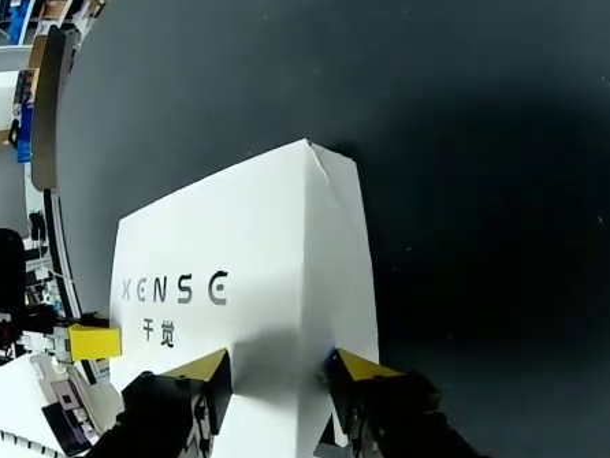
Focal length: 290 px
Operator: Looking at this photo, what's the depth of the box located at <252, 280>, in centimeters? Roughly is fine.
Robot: about 12 cm
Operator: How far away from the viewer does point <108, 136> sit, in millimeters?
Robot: about 310 mm
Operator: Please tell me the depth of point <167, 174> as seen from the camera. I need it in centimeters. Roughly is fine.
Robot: about 23 cm
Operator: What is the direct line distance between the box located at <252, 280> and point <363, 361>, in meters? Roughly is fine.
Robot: about 0.06 m
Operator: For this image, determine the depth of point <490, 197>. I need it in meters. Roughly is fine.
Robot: about 0.11 m
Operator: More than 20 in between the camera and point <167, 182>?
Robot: nope
